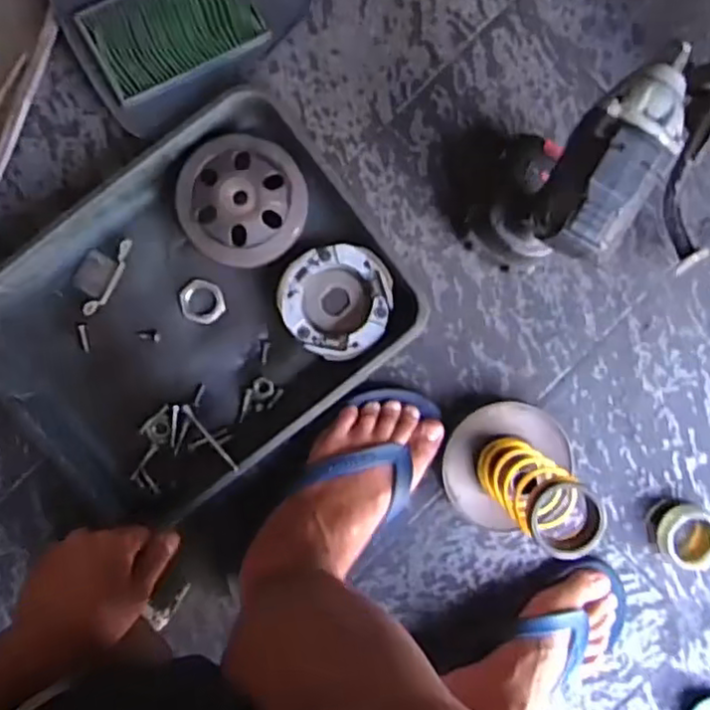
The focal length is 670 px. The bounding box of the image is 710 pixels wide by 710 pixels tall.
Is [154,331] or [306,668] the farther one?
[154,331]

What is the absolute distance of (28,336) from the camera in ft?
2.04

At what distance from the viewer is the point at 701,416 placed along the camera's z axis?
67.4 centimetres

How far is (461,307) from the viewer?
658mm

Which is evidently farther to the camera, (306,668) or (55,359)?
(55,359)

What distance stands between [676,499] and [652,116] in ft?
1.41

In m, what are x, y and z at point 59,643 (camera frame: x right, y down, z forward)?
(-0.202, 0.197, 0.459)

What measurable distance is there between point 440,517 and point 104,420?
340mm

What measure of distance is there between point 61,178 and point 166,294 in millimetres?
144

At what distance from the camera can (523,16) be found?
639 mm

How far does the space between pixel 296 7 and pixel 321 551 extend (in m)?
0.49

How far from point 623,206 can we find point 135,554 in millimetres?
436

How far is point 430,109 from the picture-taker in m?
0.64

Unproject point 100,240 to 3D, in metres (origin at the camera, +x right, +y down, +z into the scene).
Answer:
(-0.233, -0.105, 0.615)

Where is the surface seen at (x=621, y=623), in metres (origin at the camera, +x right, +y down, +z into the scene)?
(0.269, 0.271, 0.670)

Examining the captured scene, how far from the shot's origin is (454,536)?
0.68 meters

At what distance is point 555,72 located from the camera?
0.64 metres

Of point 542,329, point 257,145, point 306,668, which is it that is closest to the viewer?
point 306,668

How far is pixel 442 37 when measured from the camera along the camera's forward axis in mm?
636

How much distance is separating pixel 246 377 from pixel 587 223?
1.170ft

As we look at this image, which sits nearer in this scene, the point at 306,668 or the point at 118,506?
the point at 306,668

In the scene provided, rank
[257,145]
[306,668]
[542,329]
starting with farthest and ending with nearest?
[542,329], [257,145], [306,668]

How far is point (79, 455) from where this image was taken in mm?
617
